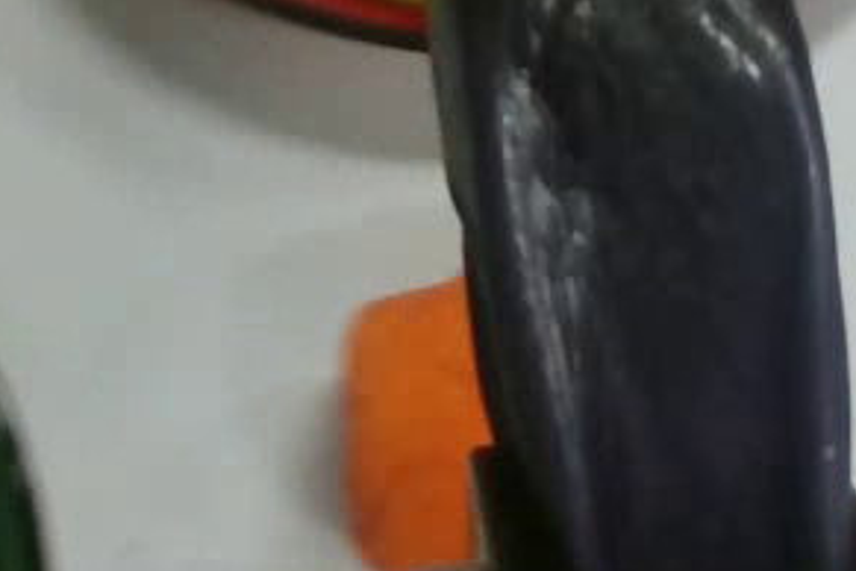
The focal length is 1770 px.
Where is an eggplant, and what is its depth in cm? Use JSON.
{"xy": [633, 139], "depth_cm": 14.7}
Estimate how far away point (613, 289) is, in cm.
14.6
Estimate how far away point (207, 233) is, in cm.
38.3
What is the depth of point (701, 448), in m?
0.14
